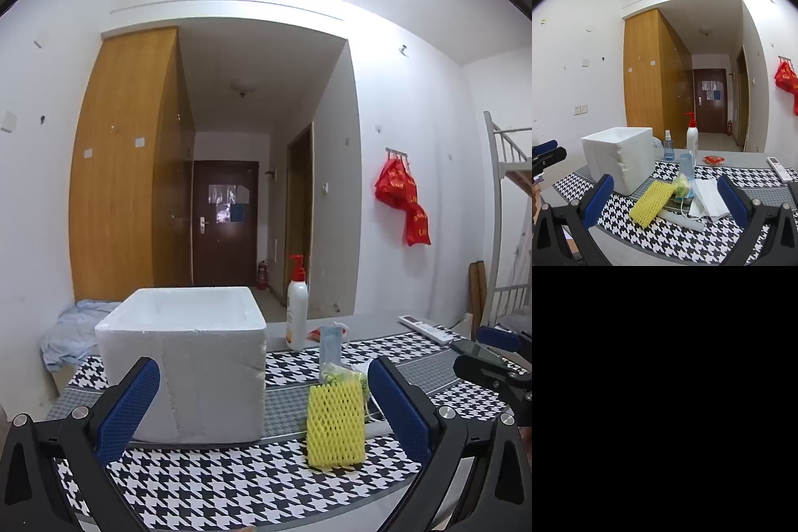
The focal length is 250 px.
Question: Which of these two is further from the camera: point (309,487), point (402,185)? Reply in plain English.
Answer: Point (402,185).

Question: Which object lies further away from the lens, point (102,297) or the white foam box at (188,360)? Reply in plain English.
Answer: It would be point (102,297).

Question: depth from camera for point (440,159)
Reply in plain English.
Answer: Depth: 61.1 inches.

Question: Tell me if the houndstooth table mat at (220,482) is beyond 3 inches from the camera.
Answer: yes

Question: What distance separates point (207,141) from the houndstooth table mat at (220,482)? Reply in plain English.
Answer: It's about 166.3 inches.

